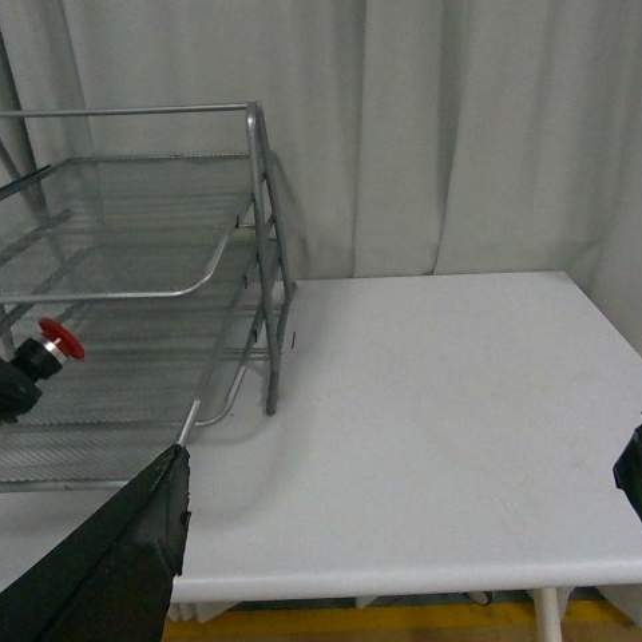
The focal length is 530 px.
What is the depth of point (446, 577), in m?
0.360
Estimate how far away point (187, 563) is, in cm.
37.7
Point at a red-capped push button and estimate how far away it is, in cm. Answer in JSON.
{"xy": [54, 331], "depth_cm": 37.7}
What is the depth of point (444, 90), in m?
0.627
